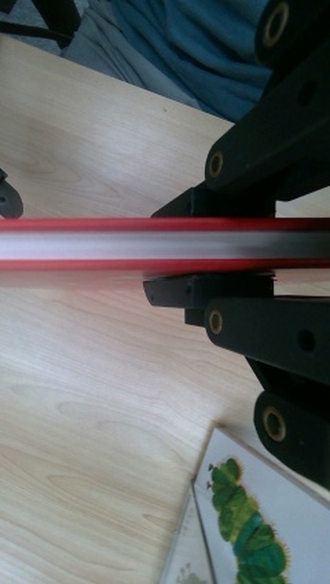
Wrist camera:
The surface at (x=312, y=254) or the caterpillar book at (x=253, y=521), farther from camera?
caterpillar book at (x=253, y=521)
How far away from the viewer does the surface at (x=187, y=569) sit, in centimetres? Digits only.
24.6
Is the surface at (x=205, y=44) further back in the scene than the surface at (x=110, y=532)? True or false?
True.
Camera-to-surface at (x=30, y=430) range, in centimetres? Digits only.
28.9
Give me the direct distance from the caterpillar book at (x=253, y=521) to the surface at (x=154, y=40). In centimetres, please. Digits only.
48.7
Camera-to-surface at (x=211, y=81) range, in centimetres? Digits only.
34.2
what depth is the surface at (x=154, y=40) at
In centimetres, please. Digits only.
35.0
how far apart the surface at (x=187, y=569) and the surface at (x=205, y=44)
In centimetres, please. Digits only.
50.7
